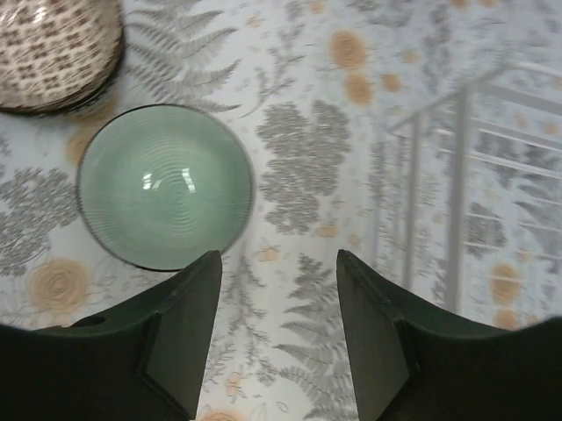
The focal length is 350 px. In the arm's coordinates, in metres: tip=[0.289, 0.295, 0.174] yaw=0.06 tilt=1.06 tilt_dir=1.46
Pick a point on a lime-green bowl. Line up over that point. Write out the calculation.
Lime-green bowl: pixel (167, 179)
Going straight down, the gripper lands at: (230, 264)
Gap right in the image ≈ -0.053 m
Gap up in the image ≈ 0.062 m
Image right, in the arm's axes = (cos(yaw), sin(yaw)) = (cos(0.06), sin(0.06)) = (0.998, 0.060)
Image up, in the arm's axes = (-sin(yaw), cos(yaw)) = (-0.060, 0.998)
Move = gap right × image right + gap up × image up = -0.053 × (0.998, 0.060) + 0.062 × (-0.060, 0.998) = (-0.057, 0.059) m
New position = tip + move = (0.289, 0.295) + (-0.057, 0.059) = (0.232, 0.354) m
Distance to move = √((-0.057)² + 0.059²) = 0.082 m
Lined up to begin with (within 0.02 m)? 0.082 ≥ 0.02, so no
